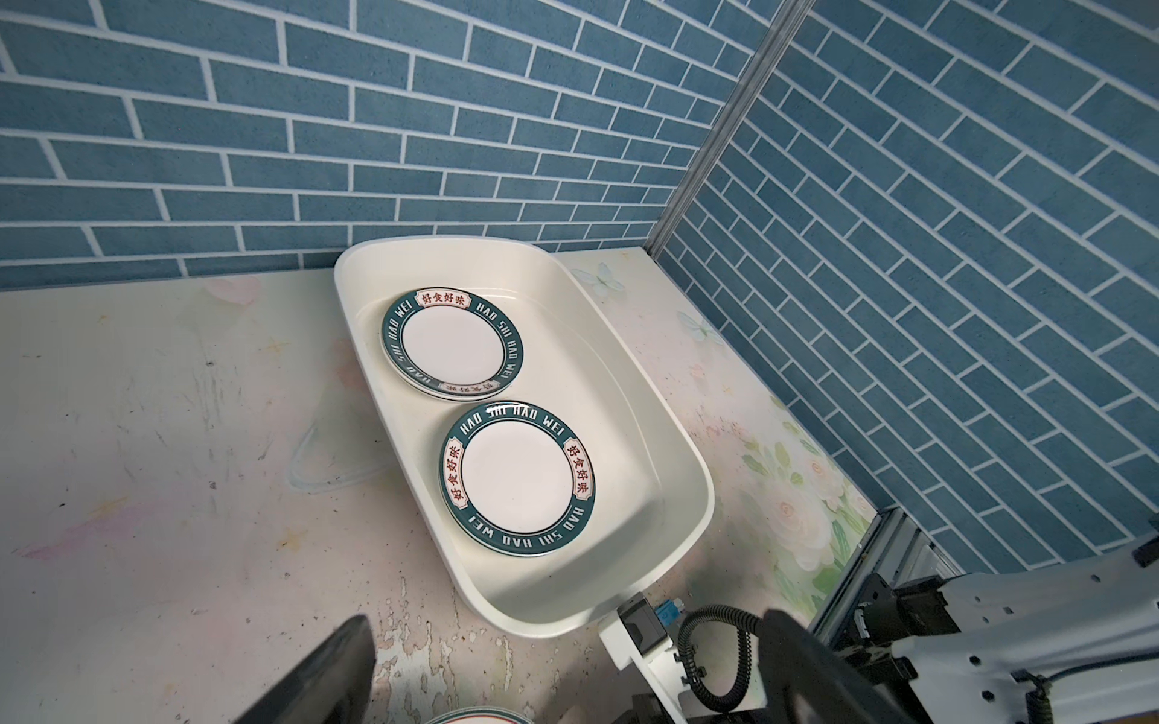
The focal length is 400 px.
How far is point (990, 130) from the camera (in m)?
0.577
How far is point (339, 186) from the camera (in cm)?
51.4
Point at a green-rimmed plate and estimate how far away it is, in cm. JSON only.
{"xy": [517, 478], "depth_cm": 47.0}
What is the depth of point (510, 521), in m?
0.436
